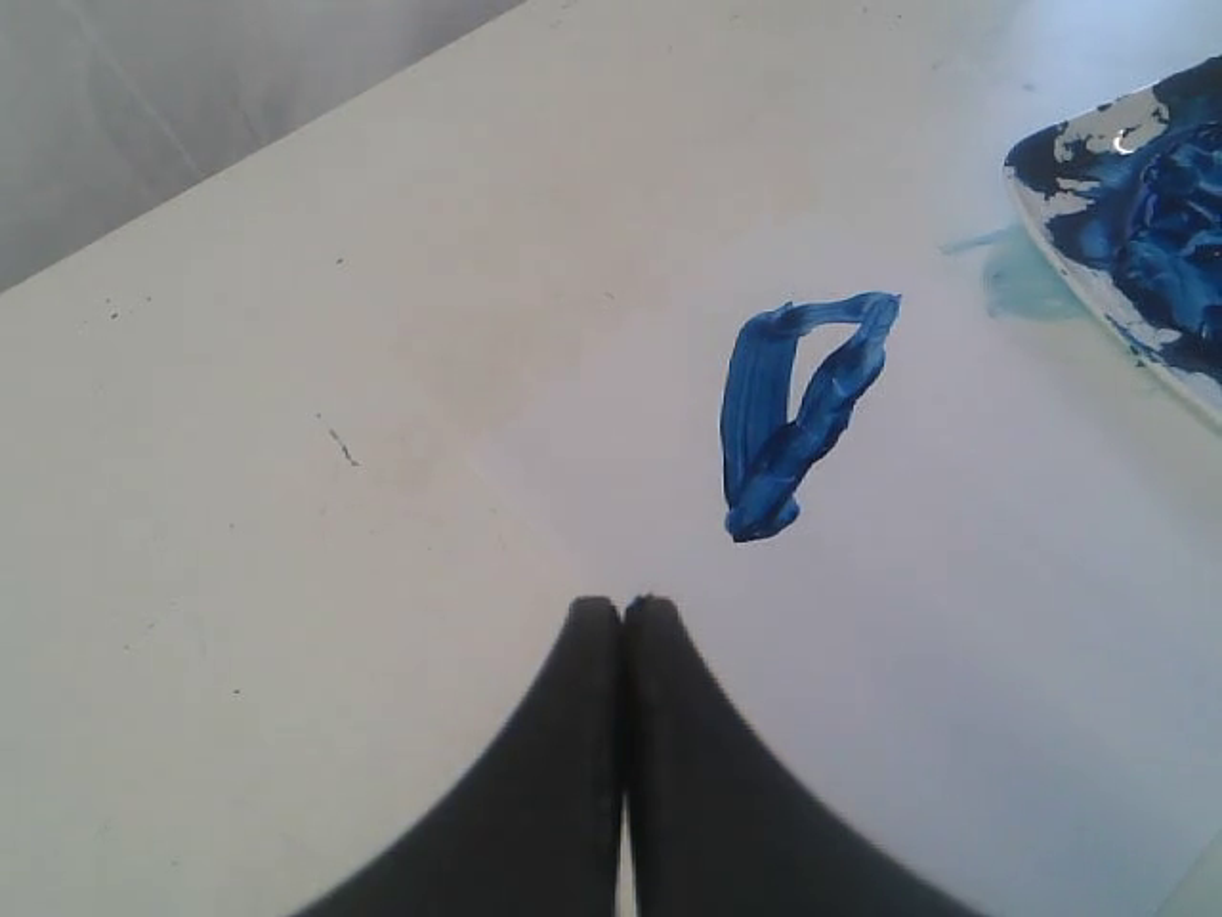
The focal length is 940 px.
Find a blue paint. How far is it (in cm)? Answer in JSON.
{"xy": [770, 449], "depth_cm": 38.8}
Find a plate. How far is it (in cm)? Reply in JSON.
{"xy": [1114, 186], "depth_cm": 40.8}
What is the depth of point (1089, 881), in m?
0.280
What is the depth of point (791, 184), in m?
0.493
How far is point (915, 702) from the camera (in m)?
0.322
